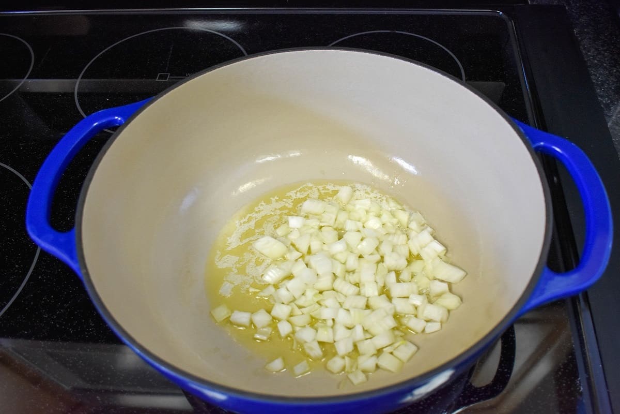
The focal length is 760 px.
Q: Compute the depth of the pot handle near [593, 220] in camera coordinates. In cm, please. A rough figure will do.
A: 44
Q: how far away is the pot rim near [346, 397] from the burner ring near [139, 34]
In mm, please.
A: 430
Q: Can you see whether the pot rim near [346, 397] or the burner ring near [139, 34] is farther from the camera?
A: burner ring
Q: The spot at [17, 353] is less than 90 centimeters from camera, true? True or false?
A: true
